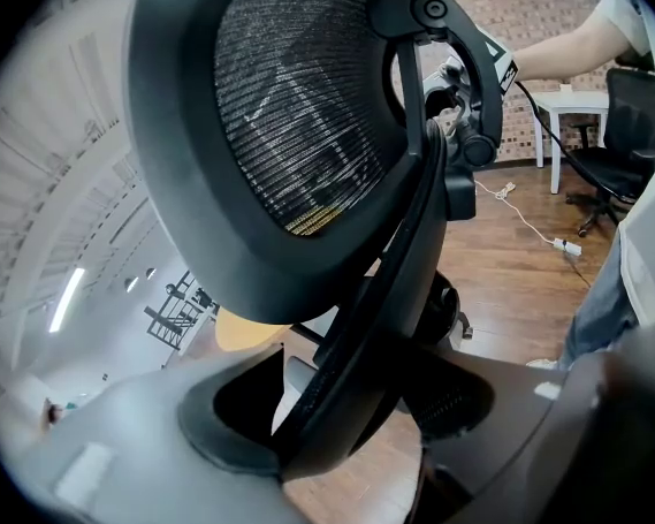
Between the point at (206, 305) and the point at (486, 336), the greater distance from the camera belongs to the point at (206, 305).
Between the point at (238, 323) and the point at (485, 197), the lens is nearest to the point at (238, 323).
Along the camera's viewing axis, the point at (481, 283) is 34.4 inches out.
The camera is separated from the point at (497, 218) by 40.3 inches.
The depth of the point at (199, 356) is 111.3 inches.
